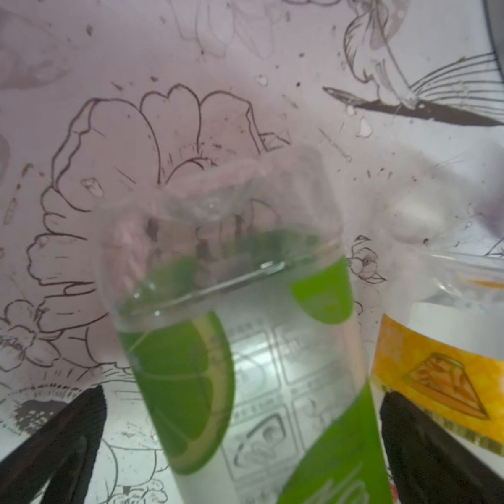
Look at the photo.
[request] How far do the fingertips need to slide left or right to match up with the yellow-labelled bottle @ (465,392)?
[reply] 7.2 centimetres right
